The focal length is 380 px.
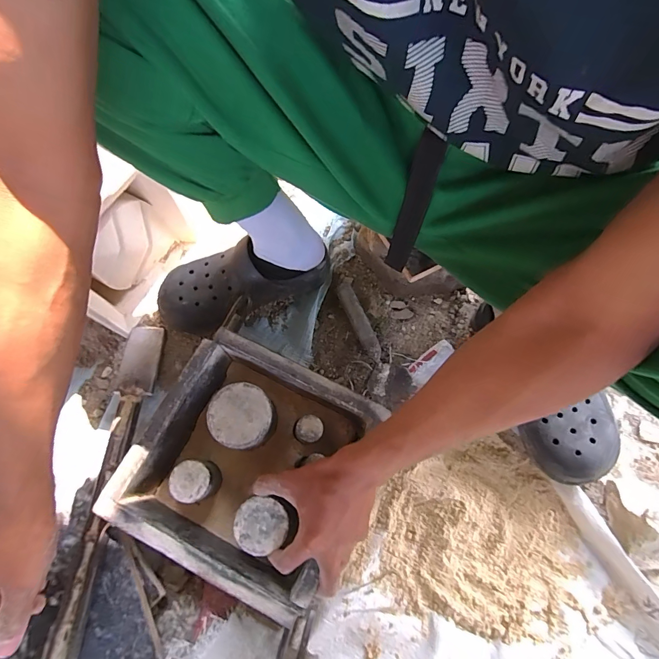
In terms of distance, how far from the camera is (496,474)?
1.671 ft

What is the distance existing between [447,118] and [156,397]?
0.507 meters

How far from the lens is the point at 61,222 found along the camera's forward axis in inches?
8.67

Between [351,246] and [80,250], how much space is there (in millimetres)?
467

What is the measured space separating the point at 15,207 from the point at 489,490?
56.1cm

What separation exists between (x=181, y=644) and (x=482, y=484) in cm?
40.4

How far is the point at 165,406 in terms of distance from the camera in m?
0.431

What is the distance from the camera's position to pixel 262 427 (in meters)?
0.430

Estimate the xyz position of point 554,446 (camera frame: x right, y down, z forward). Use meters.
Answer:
(0.275, 0.143, 0.460)

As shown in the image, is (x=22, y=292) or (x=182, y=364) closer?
(x=22, y=292)

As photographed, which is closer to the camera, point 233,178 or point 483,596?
point 233,178

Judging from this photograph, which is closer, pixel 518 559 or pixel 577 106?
pixel 577 106

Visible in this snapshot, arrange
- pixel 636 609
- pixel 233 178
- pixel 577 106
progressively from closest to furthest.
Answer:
1. pixel 577 106
2. pixel 233 178
3. pixel 636 609

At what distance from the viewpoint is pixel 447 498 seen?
49.5cm

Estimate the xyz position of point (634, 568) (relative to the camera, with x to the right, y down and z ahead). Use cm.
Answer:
(35.9, 28.1, 44.2)

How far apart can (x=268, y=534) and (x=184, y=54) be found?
0.430 metres

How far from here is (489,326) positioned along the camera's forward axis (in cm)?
28.1

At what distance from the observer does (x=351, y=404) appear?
44.2 centimetres

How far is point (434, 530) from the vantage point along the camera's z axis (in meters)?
0.492

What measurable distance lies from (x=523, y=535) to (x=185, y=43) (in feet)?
2.060

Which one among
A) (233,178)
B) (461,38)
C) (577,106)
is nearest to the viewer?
(577,106)

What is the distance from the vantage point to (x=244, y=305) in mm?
546

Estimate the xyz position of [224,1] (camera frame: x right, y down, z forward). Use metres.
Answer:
(-0.073, -0.228, 0.261)
